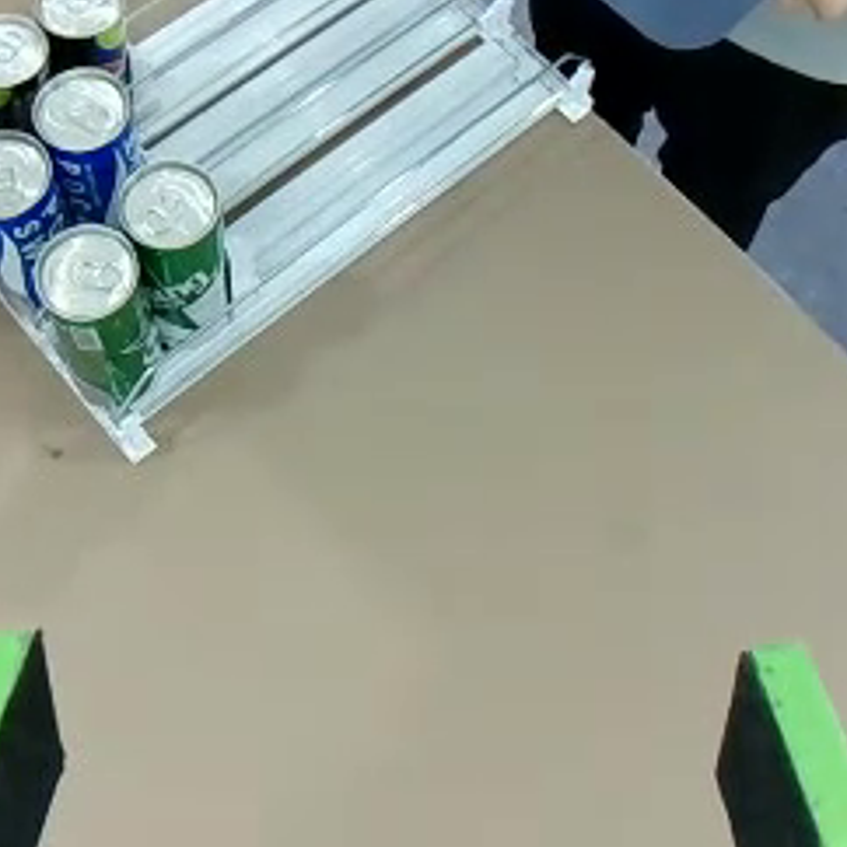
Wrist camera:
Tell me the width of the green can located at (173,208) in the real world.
44 millimetres
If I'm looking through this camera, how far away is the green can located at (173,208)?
623 millimetres
